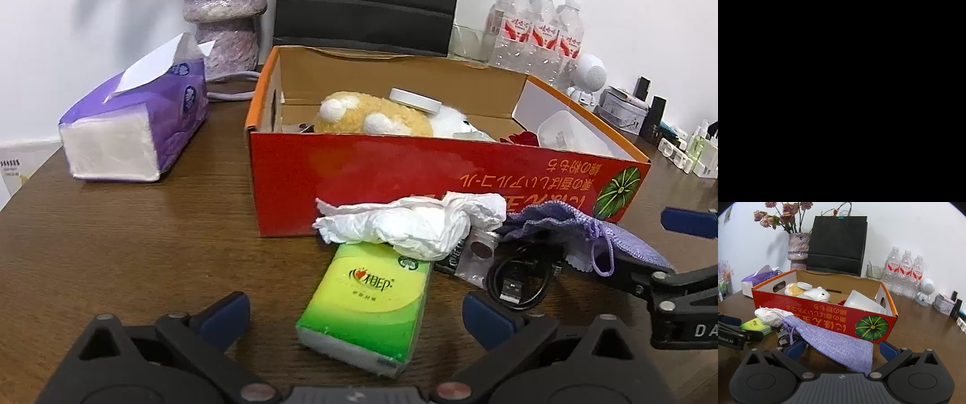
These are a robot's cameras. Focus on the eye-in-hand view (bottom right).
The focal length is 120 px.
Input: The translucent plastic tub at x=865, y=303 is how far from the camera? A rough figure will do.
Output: 22 cm
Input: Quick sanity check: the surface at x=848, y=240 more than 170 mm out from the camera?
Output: yes
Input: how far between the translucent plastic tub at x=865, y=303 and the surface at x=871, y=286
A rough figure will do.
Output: 18 cm
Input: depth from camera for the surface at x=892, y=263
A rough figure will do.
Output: 44 cm
